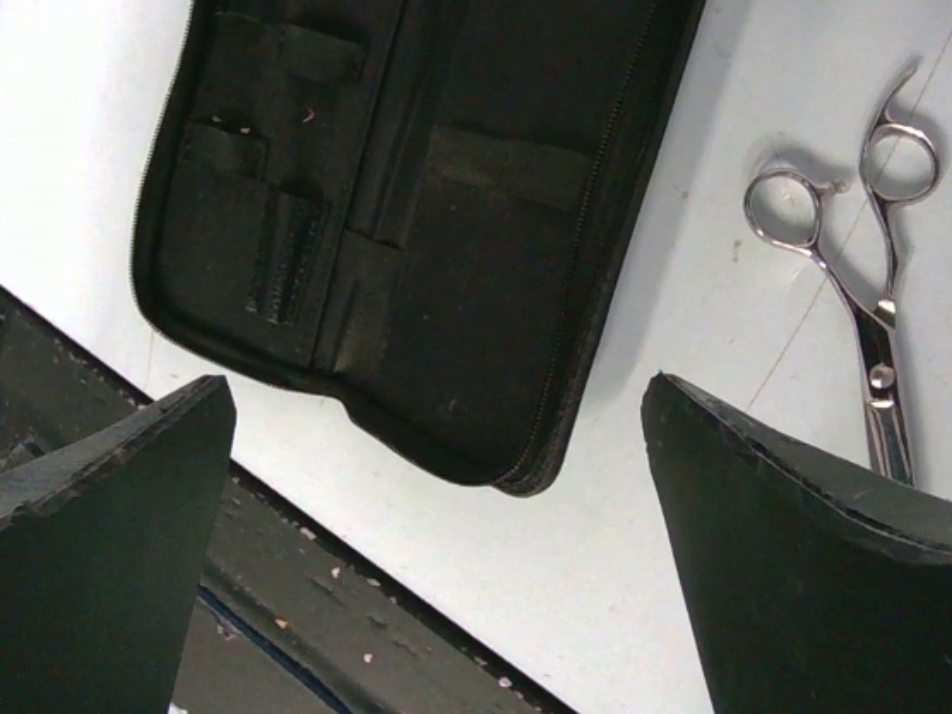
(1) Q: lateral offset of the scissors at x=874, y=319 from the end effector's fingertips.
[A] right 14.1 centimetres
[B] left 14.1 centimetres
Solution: [A] right 14.1 centimetres
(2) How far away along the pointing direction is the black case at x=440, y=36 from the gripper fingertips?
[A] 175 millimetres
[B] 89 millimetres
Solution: [A] 175 millimetres
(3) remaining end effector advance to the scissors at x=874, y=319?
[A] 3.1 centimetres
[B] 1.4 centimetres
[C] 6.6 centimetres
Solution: [C] 6.6 centimetres
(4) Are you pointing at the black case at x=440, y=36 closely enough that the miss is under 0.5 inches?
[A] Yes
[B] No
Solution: [B] No
